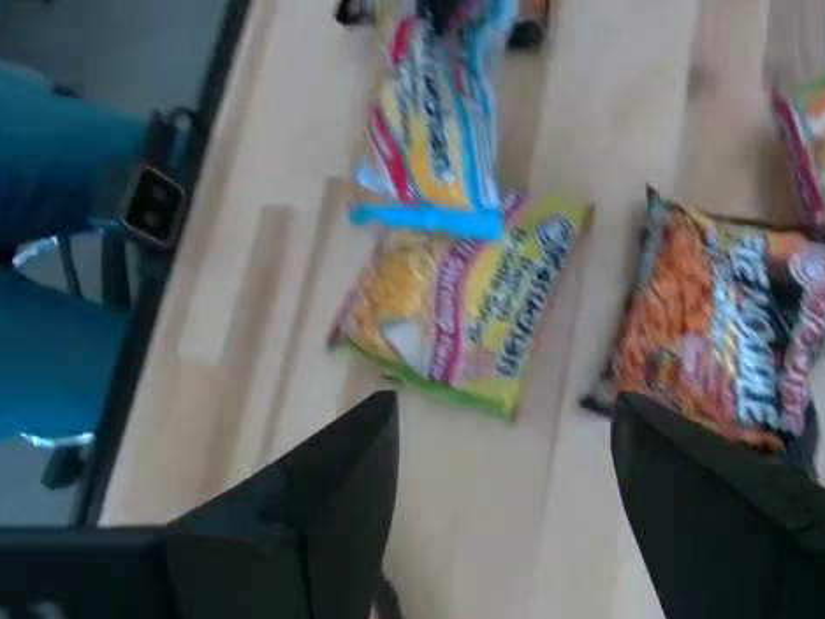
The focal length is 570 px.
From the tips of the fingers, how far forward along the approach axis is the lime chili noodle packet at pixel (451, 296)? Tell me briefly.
8.0 inches forward.
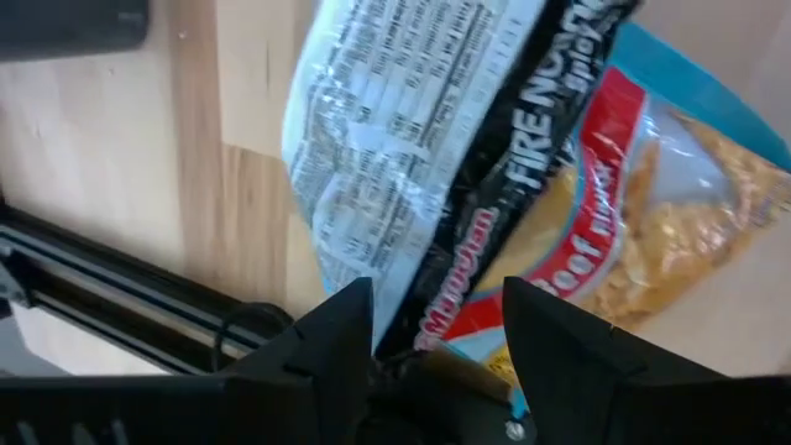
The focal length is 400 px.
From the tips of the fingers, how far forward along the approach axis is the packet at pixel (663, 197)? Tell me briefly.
0.6 inches forward.
